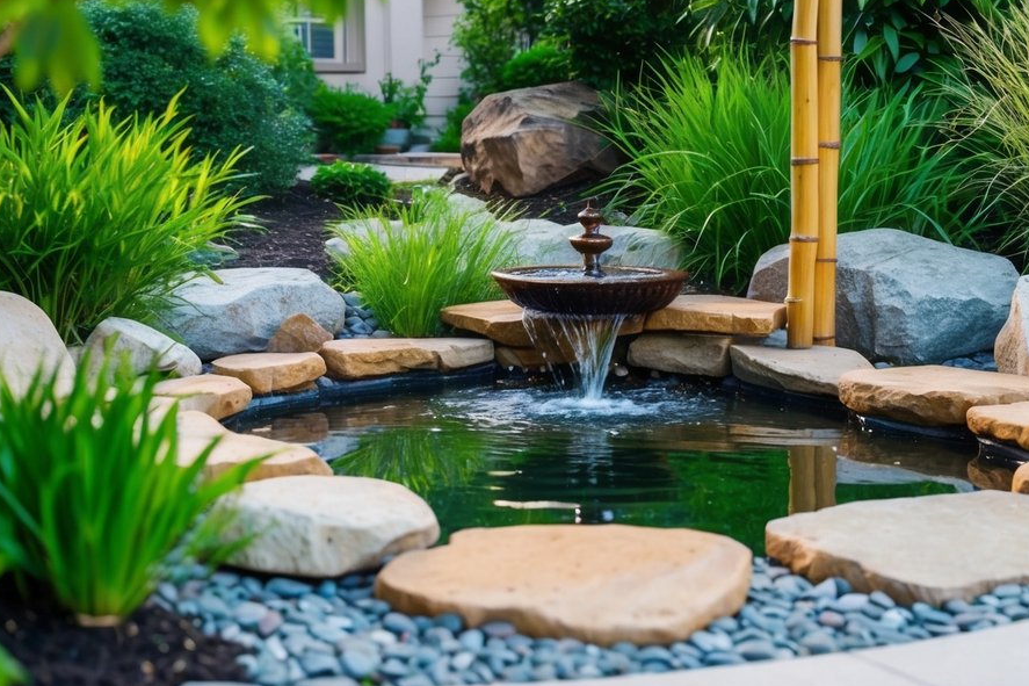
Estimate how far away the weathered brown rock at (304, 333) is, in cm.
562.5
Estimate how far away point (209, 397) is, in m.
4.652
